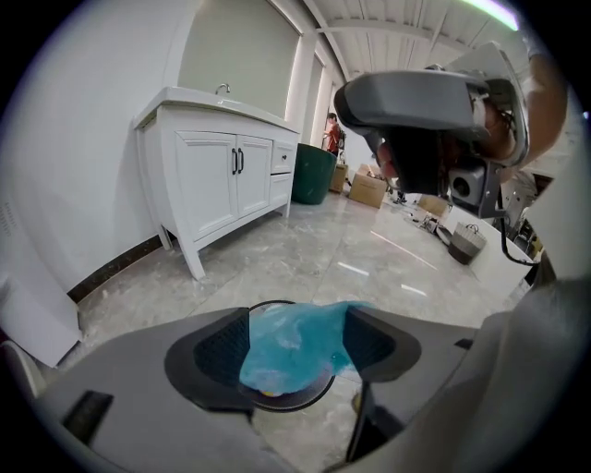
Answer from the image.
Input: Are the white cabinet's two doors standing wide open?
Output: No, they're closed.
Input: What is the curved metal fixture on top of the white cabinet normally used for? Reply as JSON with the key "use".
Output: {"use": "running water into a sink"}
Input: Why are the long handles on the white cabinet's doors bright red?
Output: The long handles on the cabinet's doors are black, not bright red.
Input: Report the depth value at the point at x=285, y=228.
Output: 1185 mm
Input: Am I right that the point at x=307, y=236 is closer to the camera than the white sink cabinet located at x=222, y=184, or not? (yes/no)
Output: no
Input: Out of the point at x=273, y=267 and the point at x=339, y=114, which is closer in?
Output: the point at x=339, y=114
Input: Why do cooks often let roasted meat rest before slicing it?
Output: Resting helps the meat hold on to its juices when it is cut.
